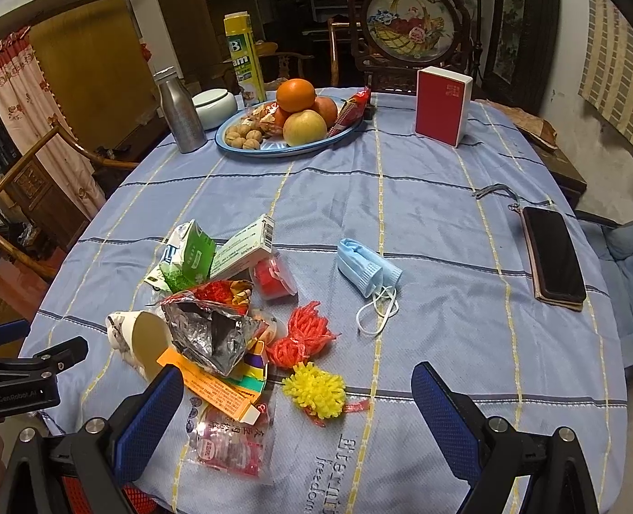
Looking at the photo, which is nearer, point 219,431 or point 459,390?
point 219,431

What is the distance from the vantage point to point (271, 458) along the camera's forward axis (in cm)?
19.4

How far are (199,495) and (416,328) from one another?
0.870ft

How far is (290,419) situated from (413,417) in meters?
0.11

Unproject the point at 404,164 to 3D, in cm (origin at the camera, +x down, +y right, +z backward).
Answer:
(-15.9, 14.9, -44.6)

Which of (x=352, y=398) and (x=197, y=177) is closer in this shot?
(x=352, y=398)

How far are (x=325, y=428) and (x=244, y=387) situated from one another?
0.08 meters

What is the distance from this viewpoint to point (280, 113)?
0.49 metres

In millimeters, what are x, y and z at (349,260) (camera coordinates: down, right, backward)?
(4, 34, -289)

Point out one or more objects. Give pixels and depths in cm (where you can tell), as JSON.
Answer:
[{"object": "clear candy packet", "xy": [229, 441]}, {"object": "blue face mask", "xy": [367, 268], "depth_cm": 27.4}, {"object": "phone", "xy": [557, 258]}]

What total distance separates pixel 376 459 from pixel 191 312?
0.20 m

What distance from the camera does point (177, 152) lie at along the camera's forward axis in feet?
1.90

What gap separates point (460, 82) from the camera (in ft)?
1.25

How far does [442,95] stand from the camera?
1.385 ft

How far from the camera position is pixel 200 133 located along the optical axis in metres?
0.56

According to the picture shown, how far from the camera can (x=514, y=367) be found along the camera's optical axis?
8.72 inches

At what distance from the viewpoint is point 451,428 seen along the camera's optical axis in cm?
7.3

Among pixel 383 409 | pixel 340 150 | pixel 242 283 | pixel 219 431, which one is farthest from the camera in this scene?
pixel 340 150
